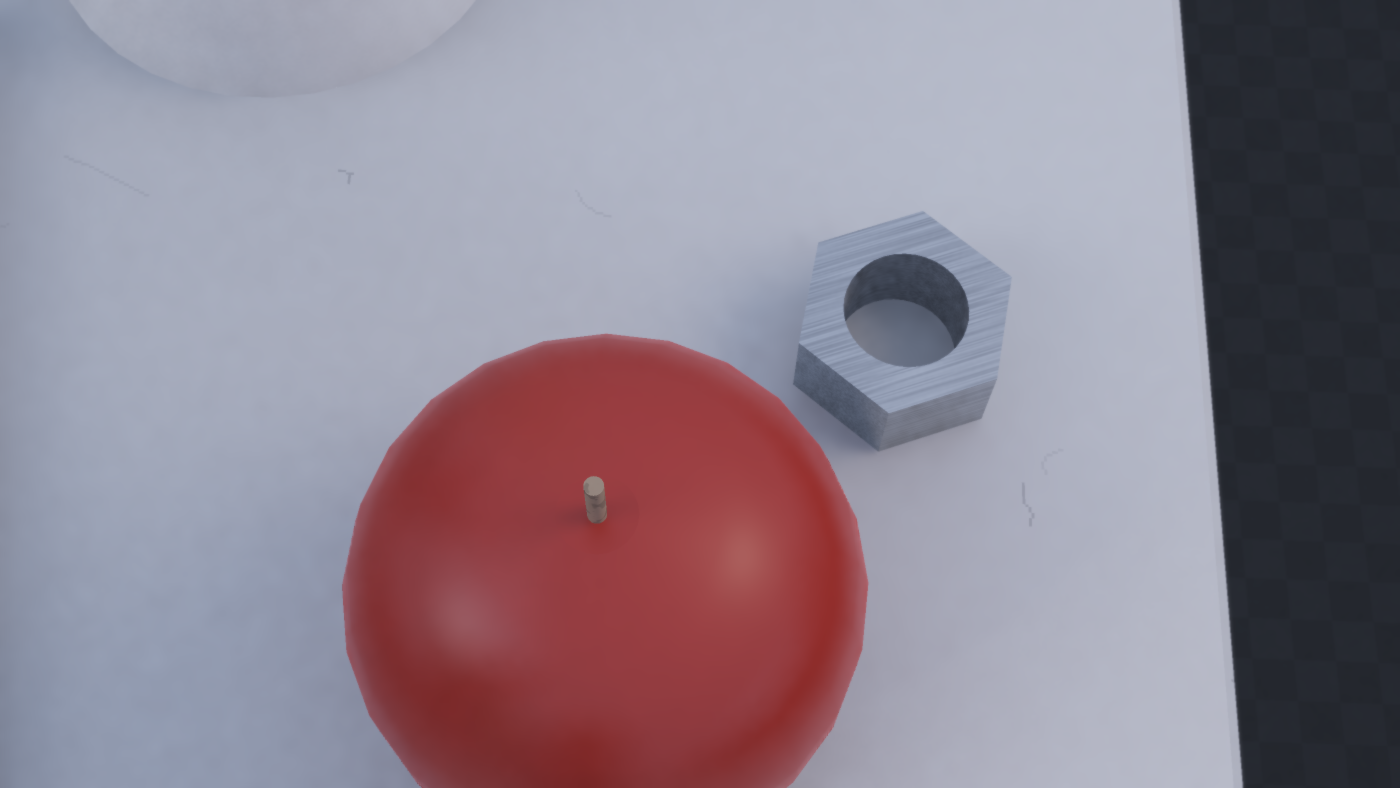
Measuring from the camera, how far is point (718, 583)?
23.2cm

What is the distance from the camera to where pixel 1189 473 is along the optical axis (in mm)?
308

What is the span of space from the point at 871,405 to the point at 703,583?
0.073 meters

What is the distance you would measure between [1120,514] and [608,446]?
10.6 centimetres

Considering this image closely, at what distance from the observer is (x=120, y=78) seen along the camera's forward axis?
33.6 centimetres

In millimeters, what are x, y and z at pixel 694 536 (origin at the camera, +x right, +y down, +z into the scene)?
(-1, 18, 233)

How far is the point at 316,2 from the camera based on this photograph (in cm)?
31.2

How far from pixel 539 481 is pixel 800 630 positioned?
3.9 cm

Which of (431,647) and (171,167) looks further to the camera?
(171,167)

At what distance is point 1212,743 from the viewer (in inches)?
11.42

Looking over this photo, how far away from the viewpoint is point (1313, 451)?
960 mm

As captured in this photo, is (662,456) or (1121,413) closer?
(662,456)

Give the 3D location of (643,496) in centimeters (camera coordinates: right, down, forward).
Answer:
(-0.7, 1.3, 23.3)

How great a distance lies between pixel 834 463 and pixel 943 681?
40 millimetres

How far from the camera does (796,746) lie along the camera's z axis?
9.65 inches

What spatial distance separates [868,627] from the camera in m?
0.297

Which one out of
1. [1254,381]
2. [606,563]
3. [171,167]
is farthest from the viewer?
[1254,381]
